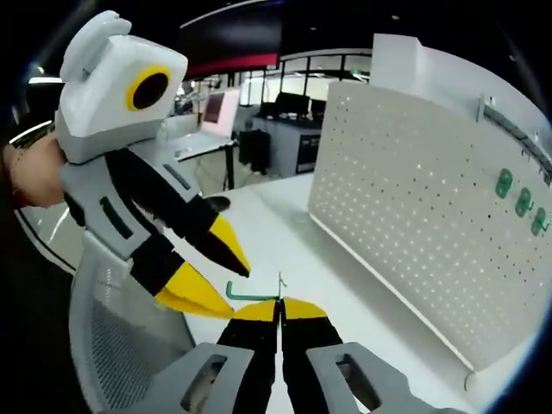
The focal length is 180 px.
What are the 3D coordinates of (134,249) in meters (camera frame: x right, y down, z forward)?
(-0.072, 0.018, 0.069)

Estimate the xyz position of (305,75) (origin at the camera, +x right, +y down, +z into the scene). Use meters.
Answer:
(0.653, -3.395, 3.514)

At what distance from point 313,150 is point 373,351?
8.177ft

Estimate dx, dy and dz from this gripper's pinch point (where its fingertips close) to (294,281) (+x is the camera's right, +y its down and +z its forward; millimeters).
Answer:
(19, 79, 216)

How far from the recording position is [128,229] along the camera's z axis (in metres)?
0.069

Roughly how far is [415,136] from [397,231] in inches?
7.11

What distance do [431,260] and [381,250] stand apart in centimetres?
11.8

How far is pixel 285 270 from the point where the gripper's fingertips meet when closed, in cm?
24.5

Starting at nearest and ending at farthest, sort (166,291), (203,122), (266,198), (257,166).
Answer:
(166,291) < (266,198) < (203,122) < (257,166)

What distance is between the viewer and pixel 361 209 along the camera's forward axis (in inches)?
14.36

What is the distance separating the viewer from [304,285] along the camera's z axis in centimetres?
33.7

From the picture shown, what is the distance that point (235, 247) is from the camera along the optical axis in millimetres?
127

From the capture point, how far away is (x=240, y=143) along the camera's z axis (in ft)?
8.866

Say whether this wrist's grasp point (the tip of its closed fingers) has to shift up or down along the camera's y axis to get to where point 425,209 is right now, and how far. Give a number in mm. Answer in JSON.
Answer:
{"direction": "up", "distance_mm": 63}

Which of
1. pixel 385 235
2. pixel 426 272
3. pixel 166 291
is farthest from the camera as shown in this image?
pixel 385 235

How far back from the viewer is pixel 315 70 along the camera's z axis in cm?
330.2

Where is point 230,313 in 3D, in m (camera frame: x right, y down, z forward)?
(-0.030, 0.061, 0.097)

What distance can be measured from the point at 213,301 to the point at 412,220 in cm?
33.1

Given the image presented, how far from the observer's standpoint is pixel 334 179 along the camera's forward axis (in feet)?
1.356

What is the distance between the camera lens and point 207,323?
0.819 feet

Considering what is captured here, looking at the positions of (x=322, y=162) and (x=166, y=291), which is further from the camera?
(x=322, y=162)

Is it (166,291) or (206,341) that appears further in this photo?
(206,341)

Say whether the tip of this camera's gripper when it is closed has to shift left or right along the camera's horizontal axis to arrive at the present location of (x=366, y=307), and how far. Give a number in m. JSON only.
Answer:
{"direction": "right", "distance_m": 0.160}

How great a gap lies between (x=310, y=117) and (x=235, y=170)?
5.636 feet

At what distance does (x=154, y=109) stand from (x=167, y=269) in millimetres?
92

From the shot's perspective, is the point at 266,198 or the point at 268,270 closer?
the point at 268,270

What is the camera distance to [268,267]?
0.367 metres
